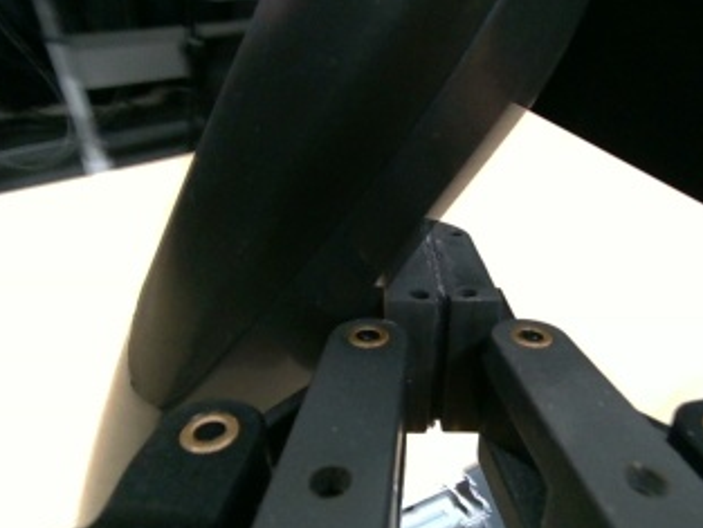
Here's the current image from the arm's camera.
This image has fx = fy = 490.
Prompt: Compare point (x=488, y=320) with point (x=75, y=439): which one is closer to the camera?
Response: point (x=488, y=320)

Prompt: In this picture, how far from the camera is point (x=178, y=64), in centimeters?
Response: 147.1 centimetres

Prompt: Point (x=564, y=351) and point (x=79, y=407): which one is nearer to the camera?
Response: point (x=564, y=351)

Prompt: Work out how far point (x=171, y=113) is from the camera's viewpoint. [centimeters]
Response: 192.0 centimetres

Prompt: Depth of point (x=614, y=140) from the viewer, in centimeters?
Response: 102.5 centimetres

